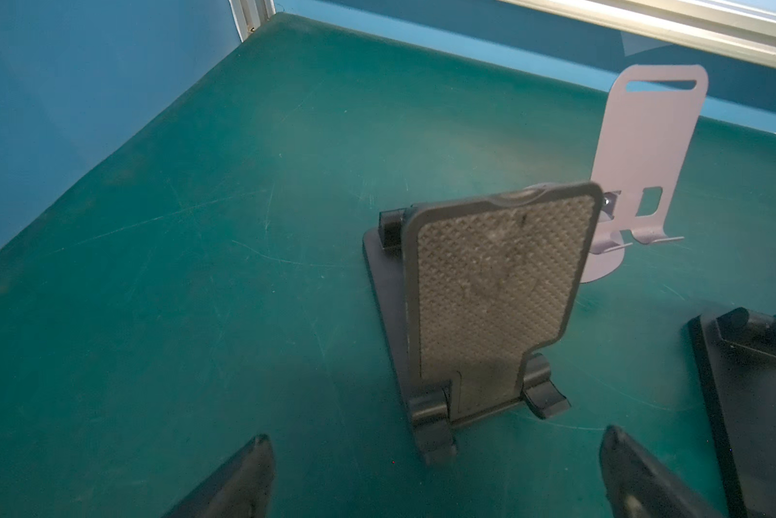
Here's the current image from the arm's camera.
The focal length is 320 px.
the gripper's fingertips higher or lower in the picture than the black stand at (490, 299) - lower
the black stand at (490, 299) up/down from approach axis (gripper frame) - 0.026 m up
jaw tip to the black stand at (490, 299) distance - 0.046 m
